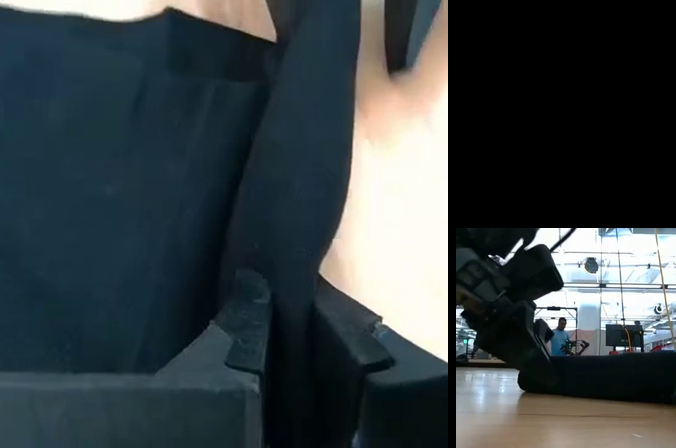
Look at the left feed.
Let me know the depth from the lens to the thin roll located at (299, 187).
About 10.1 centimetres.

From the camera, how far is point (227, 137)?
Depth: 12.3 centimetres.

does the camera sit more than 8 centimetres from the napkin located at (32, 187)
Yes.

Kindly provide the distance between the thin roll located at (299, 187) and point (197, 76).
Roughly 5.8 centimetres in a straight line.

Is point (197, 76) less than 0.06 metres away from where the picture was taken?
No.

